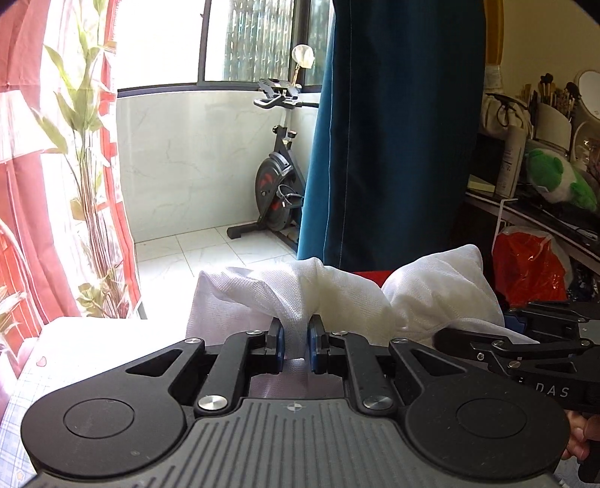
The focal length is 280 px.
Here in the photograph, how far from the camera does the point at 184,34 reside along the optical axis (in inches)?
53.77

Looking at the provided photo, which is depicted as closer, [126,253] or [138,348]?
[138,348]

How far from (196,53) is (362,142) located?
180.6cm

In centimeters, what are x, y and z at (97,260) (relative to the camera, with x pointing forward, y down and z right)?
(62.1, 2.0, -53.5)

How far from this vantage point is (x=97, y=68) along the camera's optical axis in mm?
470

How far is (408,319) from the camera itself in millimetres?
158

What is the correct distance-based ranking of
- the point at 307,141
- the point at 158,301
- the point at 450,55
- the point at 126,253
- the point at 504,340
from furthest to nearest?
1. the point at 307,141
2. the point at 158,301
3. the point at 126,253
4. the point at 450,55
5. the point at 504,340

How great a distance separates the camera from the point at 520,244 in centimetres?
34.8

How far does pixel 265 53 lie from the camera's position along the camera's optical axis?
69.40 inches

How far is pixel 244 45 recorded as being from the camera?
1650mm

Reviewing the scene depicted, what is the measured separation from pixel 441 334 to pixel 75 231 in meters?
0.71

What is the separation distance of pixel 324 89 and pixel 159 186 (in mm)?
1641

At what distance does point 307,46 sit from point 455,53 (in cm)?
181.1

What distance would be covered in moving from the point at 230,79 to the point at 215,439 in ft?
7.12

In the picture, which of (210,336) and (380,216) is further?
(380,216)

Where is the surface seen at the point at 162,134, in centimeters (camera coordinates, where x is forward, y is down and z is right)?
(154.8, -76.4, -85.3)

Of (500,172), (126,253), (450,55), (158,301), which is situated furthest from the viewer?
(158,301)

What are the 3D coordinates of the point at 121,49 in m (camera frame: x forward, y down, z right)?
(1.201, -1.336, -1.141)

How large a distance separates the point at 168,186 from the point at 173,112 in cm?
50.1

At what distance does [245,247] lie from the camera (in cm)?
178.6

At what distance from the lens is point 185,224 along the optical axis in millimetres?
1892

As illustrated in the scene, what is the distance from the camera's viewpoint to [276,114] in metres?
1.83
